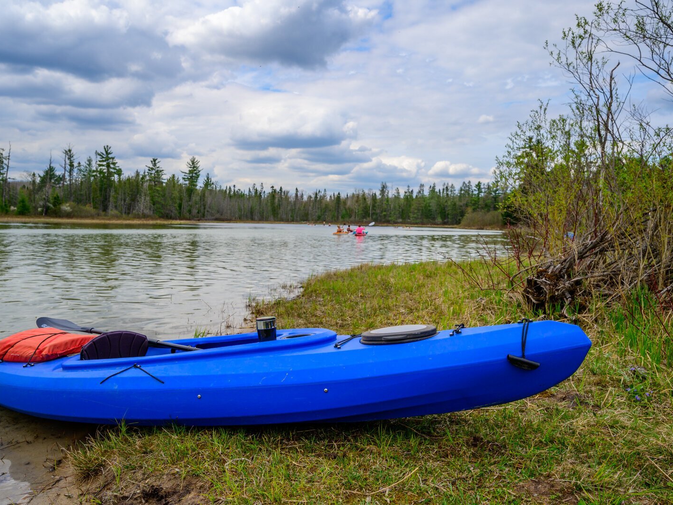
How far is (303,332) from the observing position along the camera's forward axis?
3.98 meters

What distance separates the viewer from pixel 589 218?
20.4 feet

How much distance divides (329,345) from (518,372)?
1.38m

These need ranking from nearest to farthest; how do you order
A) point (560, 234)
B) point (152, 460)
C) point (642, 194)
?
1. point (152, 460)
2. point (642, 194)
3. point (560, 234)

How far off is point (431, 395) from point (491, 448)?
1.68 feet

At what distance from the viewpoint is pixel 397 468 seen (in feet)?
9.45

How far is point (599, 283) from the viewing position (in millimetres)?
5625

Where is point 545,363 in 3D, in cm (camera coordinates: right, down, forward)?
(143, 77, 313)

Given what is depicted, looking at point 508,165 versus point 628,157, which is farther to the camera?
point 508,165

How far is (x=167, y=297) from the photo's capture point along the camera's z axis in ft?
31.7

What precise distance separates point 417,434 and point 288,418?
3.17ft

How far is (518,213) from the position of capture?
805 cm

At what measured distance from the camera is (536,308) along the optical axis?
6.04 m

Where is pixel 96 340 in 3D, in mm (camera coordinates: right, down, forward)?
(-2241, 821, 4110)

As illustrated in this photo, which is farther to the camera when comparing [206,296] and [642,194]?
[206,296]

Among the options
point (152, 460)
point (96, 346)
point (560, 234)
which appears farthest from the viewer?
point (560, 234)

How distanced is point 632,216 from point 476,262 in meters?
7.70

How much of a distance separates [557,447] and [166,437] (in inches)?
111

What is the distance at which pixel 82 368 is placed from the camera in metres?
3.86

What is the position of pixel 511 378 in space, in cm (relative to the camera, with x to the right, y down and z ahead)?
(122, 88, 318)

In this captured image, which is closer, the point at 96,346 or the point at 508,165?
the point at 96,346

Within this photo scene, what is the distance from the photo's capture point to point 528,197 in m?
8.45

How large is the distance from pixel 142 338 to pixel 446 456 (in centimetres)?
292
